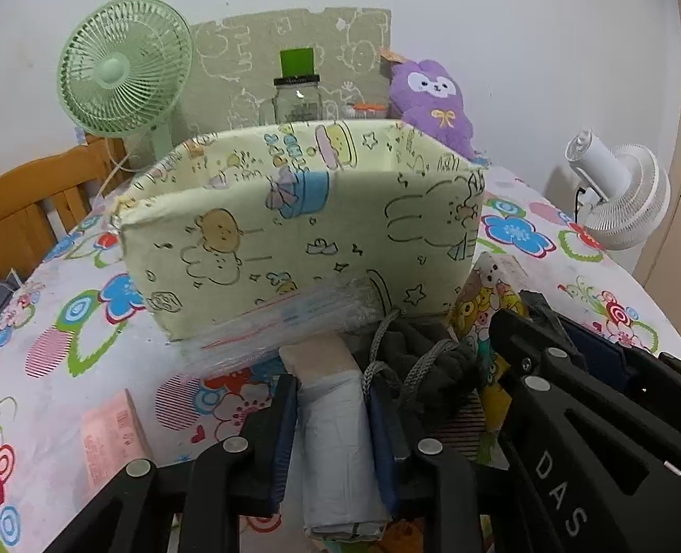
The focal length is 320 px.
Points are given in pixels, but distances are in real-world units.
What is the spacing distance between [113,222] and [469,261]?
0.19 meters

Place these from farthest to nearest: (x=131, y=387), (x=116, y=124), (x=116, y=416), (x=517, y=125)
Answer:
(x=517, y=125)
(x=116, y=124)
(x=131, y=387)
(x=116, y=416)

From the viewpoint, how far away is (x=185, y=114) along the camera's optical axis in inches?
21.00

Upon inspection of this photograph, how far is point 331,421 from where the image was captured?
0.10 m

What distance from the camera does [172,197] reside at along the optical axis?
131mm

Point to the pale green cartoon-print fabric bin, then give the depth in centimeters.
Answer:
(305, 228), 15.1 centimeters

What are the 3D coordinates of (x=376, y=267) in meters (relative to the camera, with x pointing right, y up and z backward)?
(0.019, 0.005, -0.171)

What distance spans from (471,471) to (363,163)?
262 mm

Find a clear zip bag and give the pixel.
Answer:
(284, 325)

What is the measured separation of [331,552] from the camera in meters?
0.08

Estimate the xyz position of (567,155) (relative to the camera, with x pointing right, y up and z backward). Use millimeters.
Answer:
(516, 286, -563)

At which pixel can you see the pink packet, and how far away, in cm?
[113,433], 12.5 cm

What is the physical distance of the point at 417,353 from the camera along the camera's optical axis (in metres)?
0.14

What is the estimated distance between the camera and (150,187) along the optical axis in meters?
0.17

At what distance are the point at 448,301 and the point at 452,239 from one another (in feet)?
0.15

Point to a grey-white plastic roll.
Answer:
(339, 438)

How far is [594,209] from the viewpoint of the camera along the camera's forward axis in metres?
0.57

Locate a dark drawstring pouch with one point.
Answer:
(423, 354)

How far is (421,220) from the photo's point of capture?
0.515 feet

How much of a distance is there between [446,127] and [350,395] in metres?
0.50

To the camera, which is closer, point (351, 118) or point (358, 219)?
point (358, 219)

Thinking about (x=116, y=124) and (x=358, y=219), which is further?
(x=116, y=124)
